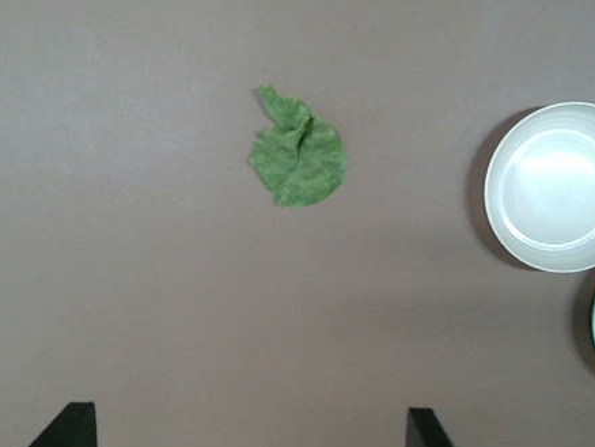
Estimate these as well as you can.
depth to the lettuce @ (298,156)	0.62 m
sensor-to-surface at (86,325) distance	0.64 m
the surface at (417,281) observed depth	0.65 m
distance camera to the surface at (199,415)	0.65 m
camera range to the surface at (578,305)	0.66 m
